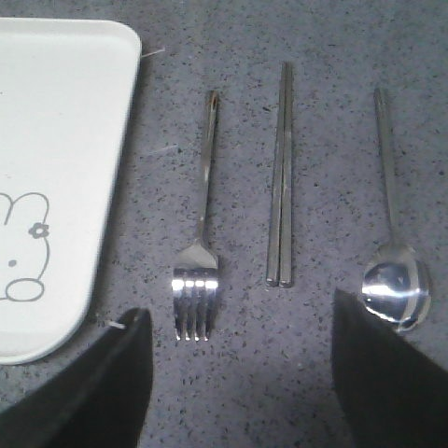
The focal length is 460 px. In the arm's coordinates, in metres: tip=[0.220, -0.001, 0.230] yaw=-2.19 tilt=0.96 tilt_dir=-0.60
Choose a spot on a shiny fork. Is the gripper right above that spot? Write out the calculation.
Shiny fork: pixel (203, 243)
Spot straight below the gripper: (257, 428)
Gap right in the picture ≈ -0.028 m
Gap up in the picture ≈ 0.098 m
Picture right, in the arm's axes = (cos(yaw), sin(yaw)) = (cos(-2.19), sin(-2.19)) = (-0.580, -0.814)
Picture up, in the arm's axes = (-sin(yaw), cos(yaw)) = (0.814, -0.580)
Move = gap right × picture right + gap up × picture up = -0.028 × (-0.580, -0.814) + 0.098 × (0.814, -0.580) = (0.096, -0.034) m
New position = tip + move = (0.220, -0.001) + (0.096, -0.034) = (0.316, -0.035) m
Distance to move = √(0.096² + (-0.034)²) = 0.102 m
Lined up (within 0.02 m)? 0.102 ≥ 0.02, so no
